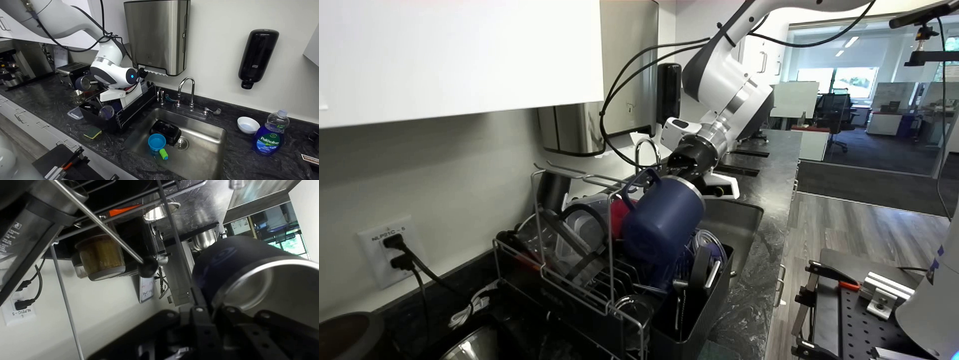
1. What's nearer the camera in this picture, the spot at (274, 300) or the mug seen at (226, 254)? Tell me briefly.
The mug seen at (226, 254).
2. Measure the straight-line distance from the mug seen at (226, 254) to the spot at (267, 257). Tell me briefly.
About 0.031 metres.
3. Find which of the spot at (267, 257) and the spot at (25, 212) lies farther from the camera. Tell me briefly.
The spot at (25, 212) is farther.
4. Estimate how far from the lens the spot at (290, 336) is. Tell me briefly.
I'd estimate 0.103 metres.
